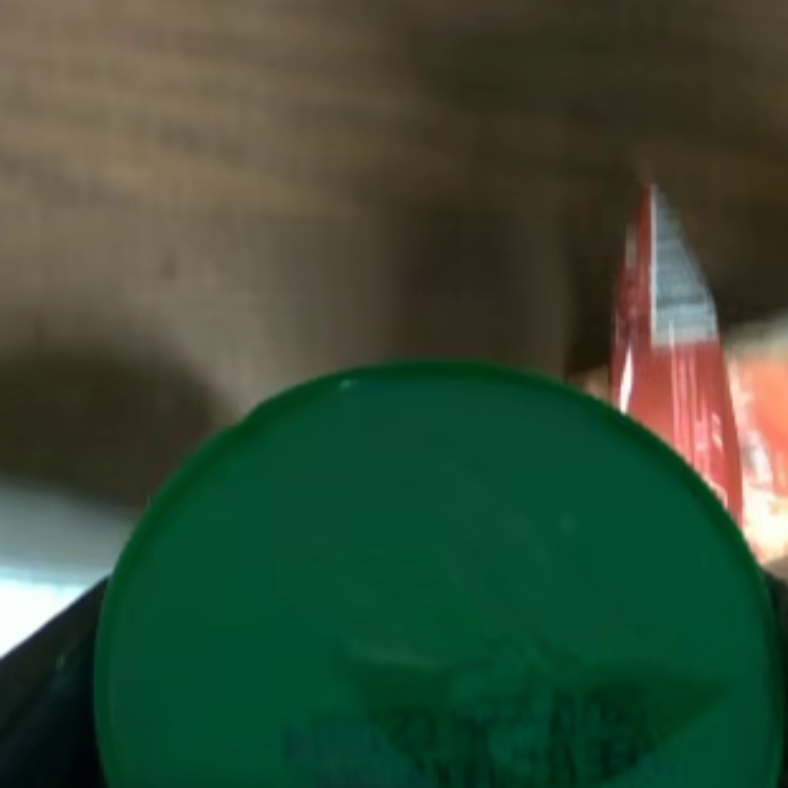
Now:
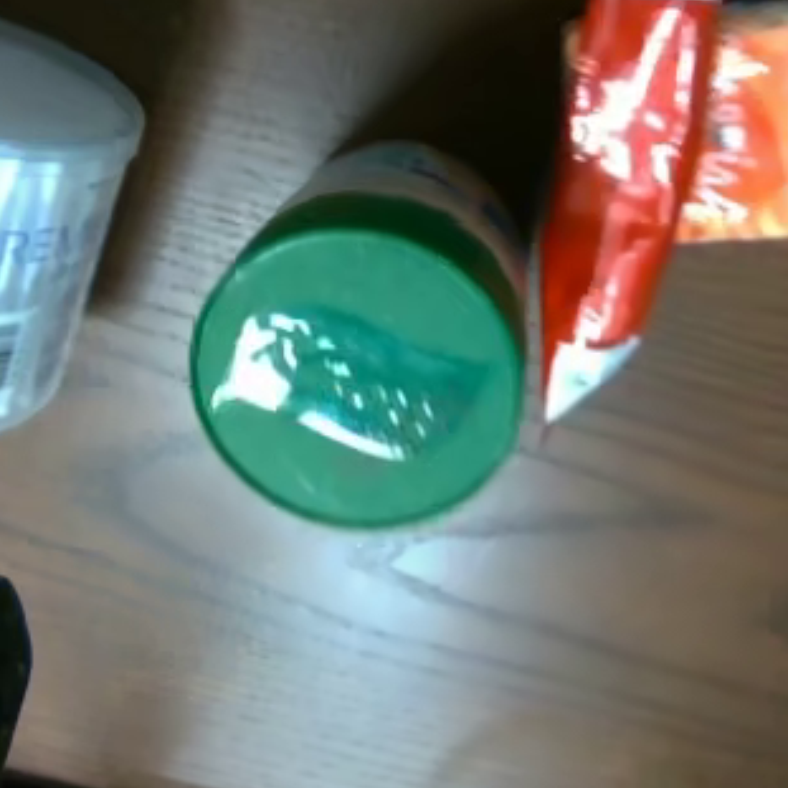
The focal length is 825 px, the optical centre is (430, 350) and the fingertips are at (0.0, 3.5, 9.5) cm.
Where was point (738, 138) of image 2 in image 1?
[764, 459]
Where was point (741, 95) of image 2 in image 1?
[755, 419]
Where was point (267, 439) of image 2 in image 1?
out of view
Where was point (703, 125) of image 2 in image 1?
[738, 454]
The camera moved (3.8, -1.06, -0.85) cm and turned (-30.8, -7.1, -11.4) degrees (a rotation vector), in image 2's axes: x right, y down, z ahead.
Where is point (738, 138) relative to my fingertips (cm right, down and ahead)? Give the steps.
Match in image 1: (764, 459)
Lens distortion: small
Without the rotation = (764, 459) rotated by (30.8, 7.1, 11.4) degrees = (930, 78)
Parallax in x = 930 - 738 = 192 px
Pixels from centre = 930 - 430 = 500 px
Depth = (focal length × move right - pixels from centre × move ahead) / parallax = (825 × 3.8 - 500 × (-0.85)) / 192 = (3135 - (-425)) / 192 = 3560 / 192 = 18.5 cm
Right of the camera = (x - centre x) × depth / focal length = (738 - 430) × 18.5 / 825 = 6.9 cm
Down from the camera = (y - centre y) × depth / focal length = (138 - 350) × 18.5 / 825 = -4.8 cm
From the fingertips = (right, down, depth) - fingertips = (6.9, -4.8, 18.5) - (0.0, 3.5, 9.5) = (6.9, -8.3, 9.0) cm
Between the fingers? no
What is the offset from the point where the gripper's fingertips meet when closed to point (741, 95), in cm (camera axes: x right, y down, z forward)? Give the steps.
Match in image 1: (755, 419)
Lens distortion: small
Without the rotation = (755, 419) rotated by (30.8, 7.1, 11.4) degrees = (941, 29)
Parallax in x = 941 - 741 = 200 px
Pixels from centre = 941 - 430 = 511 px
Depth = (focal length × move right - pixels from centre × move ahead) / parallax = (825 × 3.8 - 511 × (-0.85)) / 200 = (3135 - (-434.35)) / 200 = 3569.35 / 200 = 17.8 cm
Right of the camera = (x - centre x) × depth / focal length = (741 - 430) × 17.8 / 825 = 6.7 cm
Down from the camera = (y - centre y) × depth / focal length = (95 - 350) × 17.8 / 825 = -5.5 cm
From the fingertips = (right, down, depth) - fingertips = (6.7, -5.5, 17.8) - (0.0, 3.5, 9.5) = (6.7, -9.0, 8.3) cm
Between the fingers? no
